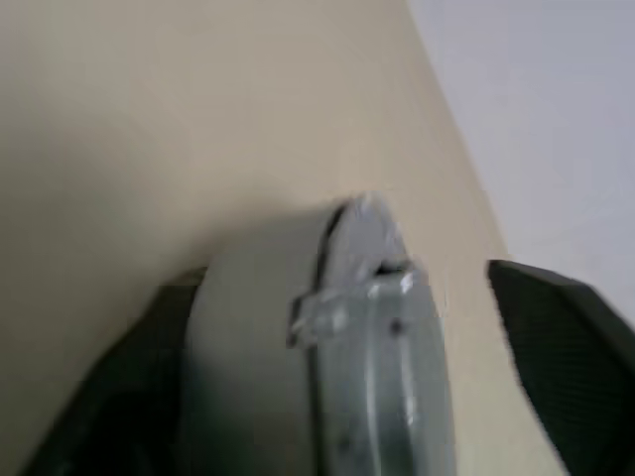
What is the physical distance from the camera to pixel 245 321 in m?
0.065

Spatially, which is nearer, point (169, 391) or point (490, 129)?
point (169, 391)

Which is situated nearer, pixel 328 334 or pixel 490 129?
pixel 328 334

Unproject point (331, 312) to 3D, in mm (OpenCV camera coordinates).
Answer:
(2, 11, 61)

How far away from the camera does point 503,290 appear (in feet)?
0.306

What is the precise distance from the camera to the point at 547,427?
0.076 meters

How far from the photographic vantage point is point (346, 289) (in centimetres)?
6.4

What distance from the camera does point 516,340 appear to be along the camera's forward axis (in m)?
0.086

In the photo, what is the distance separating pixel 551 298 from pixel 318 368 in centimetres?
4.7

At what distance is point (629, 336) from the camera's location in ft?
0.204

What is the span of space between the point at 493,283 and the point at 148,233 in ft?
0.272

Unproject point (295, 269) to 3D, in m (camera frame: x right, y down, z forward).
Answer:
(-0.004, 0.005, 0.067)

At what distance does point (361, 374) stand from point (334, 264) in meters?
0.018

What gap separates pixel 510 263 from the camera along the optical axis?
9.5 cm

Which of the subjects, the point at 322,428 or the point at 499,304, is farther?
the point at 499,304

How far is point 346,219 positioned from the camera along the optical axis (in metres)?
0.073

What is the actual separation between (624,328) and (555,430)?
0.079 ft
